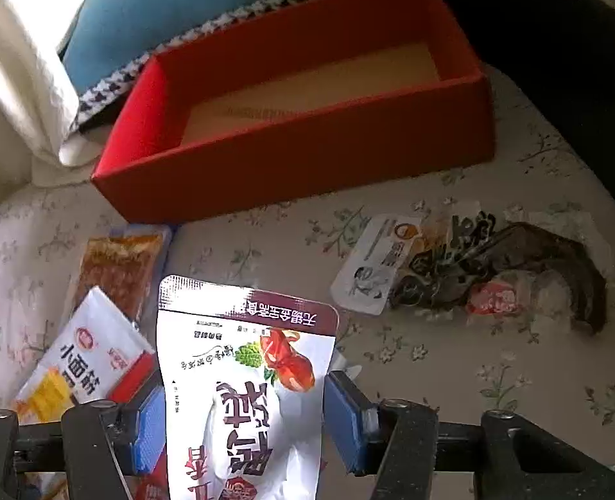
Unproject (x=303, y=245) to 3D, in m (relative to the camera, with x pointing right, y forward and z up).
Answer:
(-0.003, 0.313, 0.003)

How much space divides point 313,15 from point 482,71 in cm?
20.2

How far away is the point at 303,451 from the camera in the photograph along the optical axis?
0.125 m

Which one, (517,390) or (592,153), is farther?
(592,153)

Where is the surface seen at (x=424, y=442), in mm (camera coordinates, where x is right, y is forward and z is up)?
(21, 78, -33)

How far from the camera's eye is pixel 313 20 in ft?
1.313

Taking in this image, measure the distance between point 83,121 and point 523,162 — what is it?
40.1 cm

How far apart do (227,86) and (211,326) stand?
1.245 ft

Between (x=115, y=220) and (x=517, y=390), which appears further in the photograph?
(x=115, y=220)

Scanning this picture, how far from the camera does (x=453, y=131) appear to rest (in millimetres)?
283

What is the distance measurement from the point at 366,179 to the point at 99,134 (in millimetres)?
324

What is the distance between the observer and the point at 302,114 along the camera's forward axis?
0.282m

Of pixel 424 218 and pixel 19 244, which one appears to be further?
pixel 19 244

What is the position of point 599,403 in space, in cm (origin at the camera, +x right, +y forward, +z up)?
(15.0, 20.1, -7.4)

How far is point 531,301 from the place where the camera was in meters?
0.236

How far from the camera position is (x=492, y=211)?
281mm

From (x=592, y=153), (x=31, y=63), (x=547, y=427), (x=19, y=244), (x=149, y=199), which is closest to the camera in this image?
(x=547, y=427)

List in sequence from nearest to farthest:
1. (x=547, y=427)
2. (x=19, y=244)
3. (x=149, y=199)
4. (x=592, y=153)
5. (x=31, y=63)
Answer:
(x=547, y=427)
(x=592, y=153)
(x=149, y=199)
(x=31, y=63)
(x=19, y=244)

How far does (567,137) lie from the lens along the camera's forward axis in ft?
0.939

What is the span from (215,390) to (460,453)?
0.214 feet

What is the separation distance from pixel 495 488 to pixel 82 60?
486 mm

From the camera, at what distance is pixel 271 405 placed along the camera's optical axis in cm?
12.4

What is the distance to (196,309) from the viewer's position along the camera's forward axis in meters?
0.124
